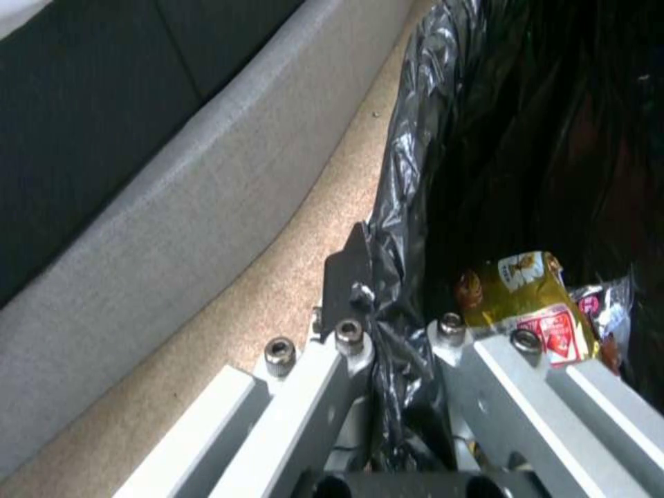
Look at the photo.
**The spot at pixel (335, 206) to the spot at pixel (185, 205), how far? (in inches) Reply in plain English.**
Measured in 3D, the distance from the spot at pixel (335, 206) to the spot at pixel (185, 205) is 8.4 in.

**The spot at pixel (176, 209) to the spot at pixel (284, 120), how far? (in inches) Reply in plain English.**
Measured in 3D, the distance from the spot at pixel (176, 209) to the spot at pixel (284, 120) is 6.3 in.

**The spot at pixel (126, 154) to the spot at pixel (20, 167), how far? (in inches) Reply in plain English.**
Measured in 3D, the distance from the spot at pixel (126, 154) to the spot at pixel (20, 167) is 3.3 in.

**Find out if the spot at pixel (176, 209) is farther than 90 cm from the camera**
No

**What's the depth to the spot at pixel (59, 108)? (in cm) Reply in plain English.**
Seen from the camera, the spot at pixel (59, 108) lies at a depth of 28.8 cm.

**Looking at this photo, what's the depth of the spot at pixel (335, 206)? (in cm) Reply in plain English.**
Looking through the camera, the spot at pixel (335, 206) is about 50.5 cm away.

